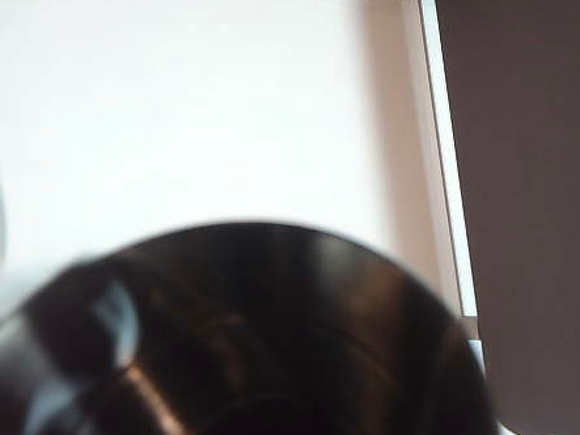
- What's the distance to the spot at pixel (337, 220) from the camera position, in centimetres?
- 45.3 cm.
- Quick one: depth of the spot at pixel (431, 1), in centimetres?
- 58.0 cm.
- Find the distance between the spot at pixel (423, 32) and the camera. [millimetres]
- 573 mm.
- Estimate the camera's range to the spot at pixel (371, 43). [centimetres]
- 50.5 cm.
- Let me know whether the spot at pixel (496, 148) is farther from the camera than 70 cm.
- No.
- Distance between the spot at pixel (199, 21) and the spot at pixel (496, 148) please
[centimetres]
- 28.8 cm.
